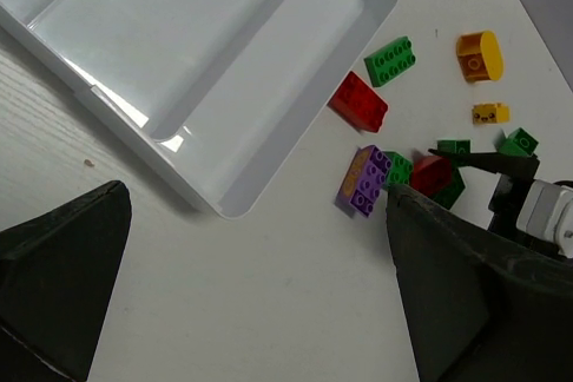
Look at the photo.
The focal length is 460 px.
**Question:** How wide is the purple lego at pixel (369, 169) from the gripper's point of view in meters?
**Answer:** 0.035

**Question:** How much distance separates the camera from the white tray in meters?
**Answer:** 0.348

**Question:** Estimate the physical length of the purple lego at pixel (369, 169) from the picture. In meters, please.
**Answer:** 0.063

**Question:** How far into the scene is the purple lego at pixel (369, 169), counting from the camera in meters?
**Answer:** 0.434

